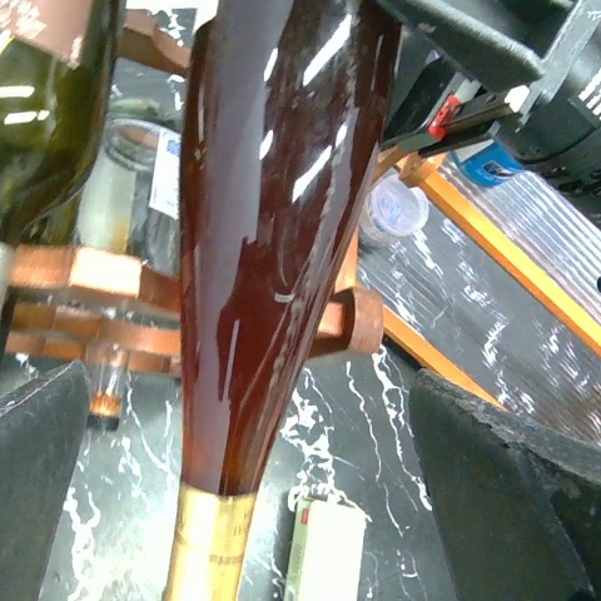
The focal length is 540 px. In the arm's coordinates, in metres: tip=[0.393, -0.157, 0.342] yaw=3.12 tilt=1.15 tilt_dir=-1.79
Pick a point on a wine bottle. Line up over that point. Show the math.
Wine bottle: at (294, 56)
Spot straight below the gripper: (197, 382)
Error right in the image ≈ 0.012 m
Error up in the image ≈ 0.097 m
Image right, in the arm's axes = (cos(yaw), sin(yaw)) = (cos(3.12), sin(3.12)) = (-1.000, 0.022)
Image up, in the arm's axes = (-sin(yaw), cos(yaw)) = (-0.022, -1.000)
Move = error right · image right + error up · image up = 0.012 · (-1.000, 0.022) + 0.097 · (-0.022, -1.000) = (-0.014, -0.097) m
Goal = tip + move = (0.393, -0.157) + (-0.014, -0.097) = (0.379, -0.254) m
Distance to move = √((-0.014)² + (-0.097)²) = 0.098 m
Lined up to begin with (within 0.02 m)? 0.098 ≥ 0.02, so no
